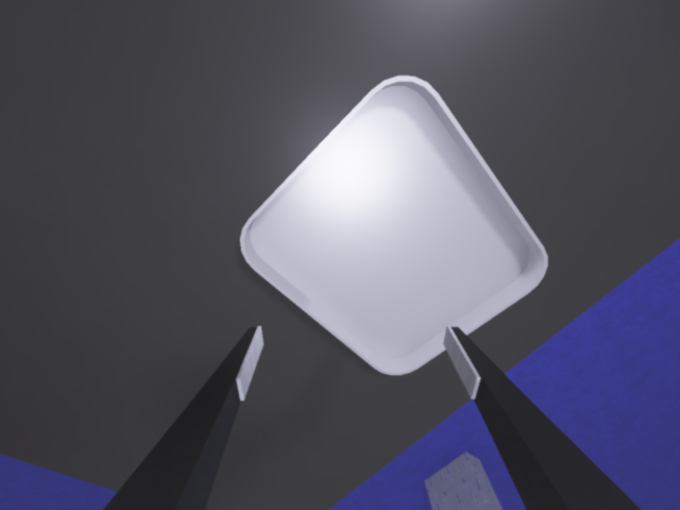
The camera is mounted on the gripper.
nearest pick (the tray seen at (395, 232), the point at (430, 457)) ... tray seen at (395, 232)
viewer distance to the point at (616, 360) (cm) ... 149
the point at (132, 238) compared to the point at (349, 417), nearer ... point at (132, 238)
